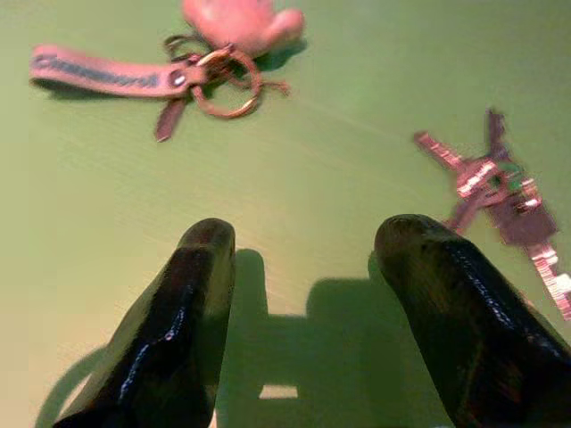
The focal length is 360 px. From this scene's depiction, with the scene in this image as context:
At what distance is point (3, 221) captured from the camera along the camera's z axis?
0.124 metres

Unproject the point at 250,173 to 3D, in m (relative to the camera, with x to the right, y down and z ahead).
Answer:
(-0.014, -0.014, 0.141)

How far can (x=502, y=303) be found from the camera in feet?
0.204

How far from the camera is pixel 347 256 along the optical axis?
0.129 m

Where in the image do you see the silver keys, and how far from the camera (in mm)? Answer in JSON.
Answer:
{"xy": [500, 192], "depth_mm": 145}

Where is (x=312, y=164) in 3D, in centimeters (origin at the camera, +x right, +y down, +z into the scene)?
(1.1, -1.8, 14.5)

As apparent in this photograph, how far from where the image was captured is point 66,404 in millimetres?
103

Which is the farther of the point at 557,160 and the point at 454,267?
the point at 557,160

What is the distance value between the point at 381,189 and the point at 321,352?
66 mm

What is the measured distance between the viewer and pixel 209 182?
0.138 meters

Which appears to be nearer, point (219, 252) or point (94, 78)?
point (219, 252)

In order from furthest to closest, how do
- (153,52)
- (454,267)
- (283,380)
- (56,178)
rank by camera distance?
(153,52), (56,178), (283,380), (454,267)

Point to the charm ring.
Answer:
(214, 53)

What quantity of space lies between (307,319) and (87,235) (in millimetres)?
81

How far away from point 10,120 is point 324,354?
147 mm

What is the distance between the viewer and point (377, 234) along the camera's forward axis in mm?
117

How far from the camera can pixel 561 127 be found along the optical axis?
16.5 centimetres

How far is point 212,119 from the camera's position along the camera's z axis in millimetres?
150

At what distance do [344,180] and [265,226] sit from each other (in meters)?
0.037
